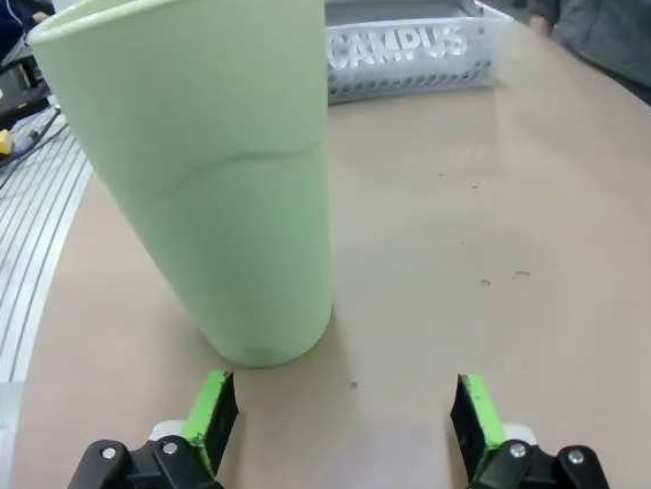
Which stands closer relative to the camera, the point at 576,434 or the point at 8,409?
the point at 576,434

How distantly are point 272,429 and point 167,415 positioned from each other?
1.95 inches

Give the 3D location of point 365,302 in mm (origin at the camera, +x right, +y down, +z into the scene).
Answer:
(19, 27, 196)

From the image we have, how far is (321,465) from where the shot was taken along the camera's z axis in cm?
14.6

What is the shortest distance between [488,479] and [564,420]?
8.1cm

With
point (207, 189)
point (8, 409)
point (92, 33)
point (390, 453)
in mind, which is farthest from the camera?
point (8, 409)

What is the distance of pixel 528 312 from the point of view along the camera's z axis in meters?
0.170

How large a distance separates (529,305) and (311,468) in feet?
0.382

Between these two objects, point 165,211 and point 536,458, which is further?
point 165,211

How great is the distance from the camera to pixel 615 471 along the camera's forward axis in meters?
0.113

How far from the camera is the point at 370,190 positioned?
0.252 meters

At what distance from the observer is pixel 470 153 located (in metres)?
0.256

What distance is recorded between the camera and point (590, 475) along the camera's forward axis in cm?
7.1

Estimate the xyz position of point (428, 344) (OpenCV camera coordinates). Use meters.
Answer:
(0.044, 0.042, 0.172)

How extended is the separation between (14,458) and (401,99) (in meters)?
0.362

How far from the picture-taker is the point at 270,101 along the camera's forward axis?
10.1cm

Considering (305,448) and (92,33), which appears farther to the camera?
(305,448)

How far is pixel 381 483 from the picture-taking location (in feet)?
0.448

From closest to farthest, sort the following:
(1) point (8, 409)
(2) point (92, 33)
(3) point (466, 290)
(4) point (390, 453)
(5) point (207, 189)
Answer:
1. (2) point (92, 33)
2. (5) point (207, 189)
3. (4) point (390, 453)
4. (3) point (466, 290)
5. (1) point (8, 409)

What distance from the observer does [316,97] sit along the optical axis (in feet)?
0.380

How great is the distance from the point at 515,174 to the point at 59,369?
0.944ft

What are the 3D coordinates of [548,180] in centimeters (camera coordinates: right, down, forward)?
(13.2, -3.9, 22.4)

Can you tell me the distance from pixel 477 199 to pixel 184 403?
18.5 cm
